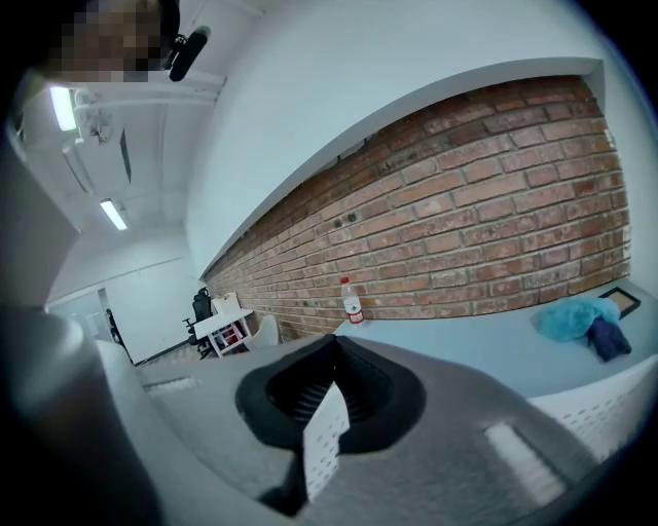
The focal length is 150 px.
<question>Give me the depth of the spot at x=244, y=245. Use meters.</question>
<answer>1.209 meters.</answer>
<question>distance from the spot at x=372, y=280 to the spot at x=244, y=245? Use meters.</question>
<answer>It's about 1.103 meters.</answer>
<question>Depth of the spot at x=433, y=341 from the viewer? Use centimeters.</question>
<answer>Approximately 39.2 centimeters.</answer>
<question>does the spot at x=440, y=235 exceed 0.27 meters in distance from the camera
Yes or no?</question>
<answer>Yes.</answer>
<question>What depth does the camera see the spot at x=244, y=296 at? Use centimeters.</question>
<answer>Close to 153.3 centimeters.</answer>
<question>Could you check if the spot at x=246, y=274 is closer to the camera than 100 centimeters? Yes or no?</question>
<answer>No.</answer>
